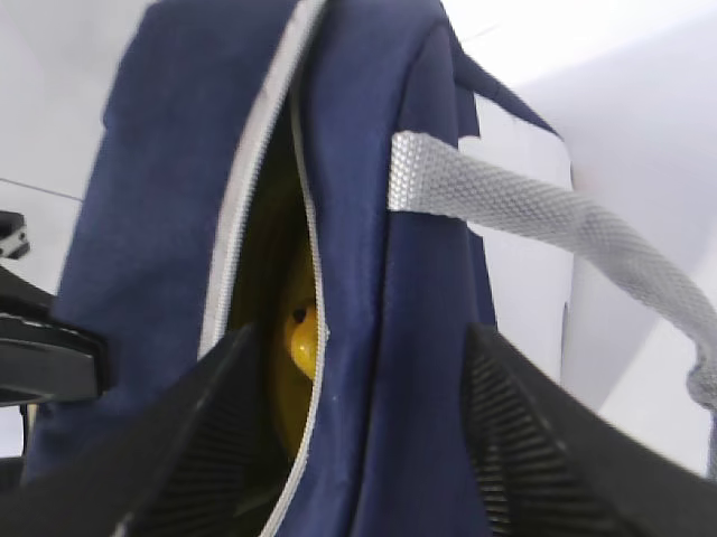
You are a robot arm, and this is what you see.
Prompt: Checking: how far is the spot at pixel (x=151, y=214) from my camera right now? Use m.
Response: around 0.165m

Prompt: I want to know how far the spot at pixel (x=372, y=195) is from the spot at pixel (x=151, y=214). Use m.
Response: around 0.079m

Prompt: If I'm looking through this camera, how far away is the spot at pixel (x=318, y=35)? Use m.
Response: around 0.144m

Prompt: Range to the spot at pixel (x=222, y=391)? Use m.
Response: around 0.094m

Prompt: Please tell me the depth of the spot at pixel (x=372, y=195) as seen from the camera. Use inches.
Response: around 4.7in

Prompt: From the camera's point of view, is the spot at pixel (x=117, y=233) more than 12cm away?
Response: yes

